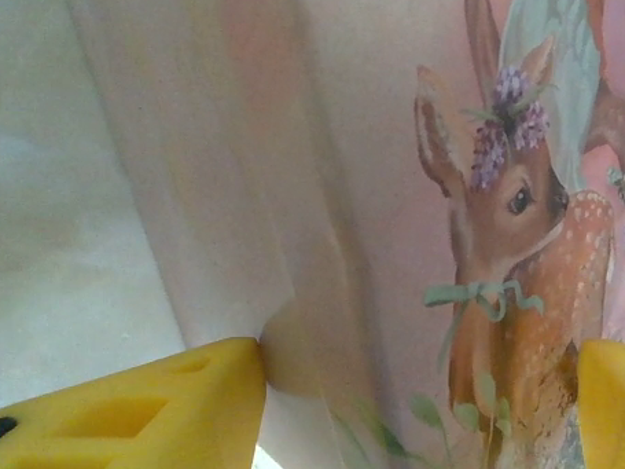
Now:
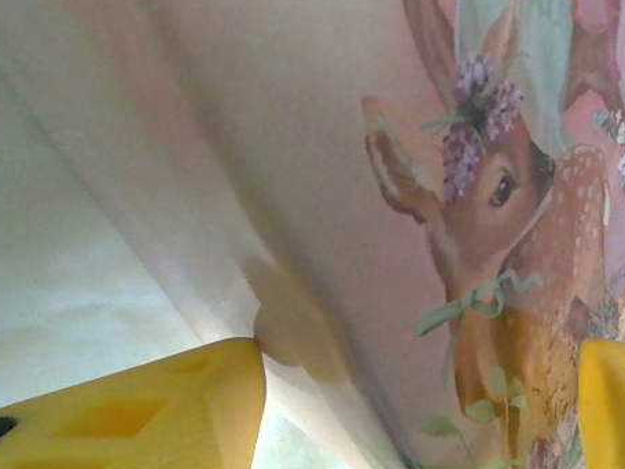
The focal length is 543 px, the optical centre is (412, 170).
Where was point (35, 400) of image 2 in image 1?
on the gripper
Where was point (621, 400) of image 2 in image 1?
on the gripper
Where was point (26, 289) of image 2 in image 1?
hidden
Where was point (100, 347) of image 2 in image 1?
hidden
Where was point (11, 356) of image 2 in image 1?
out of view
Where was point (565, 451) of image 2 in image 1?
out of view
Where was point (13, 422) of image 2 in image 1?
on the gripper
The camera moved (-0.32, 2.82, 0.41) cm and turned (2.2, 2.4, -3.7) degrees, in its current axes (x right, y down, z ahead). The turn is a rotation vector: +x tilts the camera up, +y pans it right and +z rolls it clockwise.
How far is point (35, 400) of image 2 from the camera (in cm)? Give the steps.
In image 1: it moves with the camera, so can't triangulate
Depth by eye ≈ 6.9 cm
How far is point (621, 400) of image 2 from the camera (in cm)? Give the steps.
In image 1: it moves with the camera, so can't triangulate
Depth by eye ≈ 7.4 cm
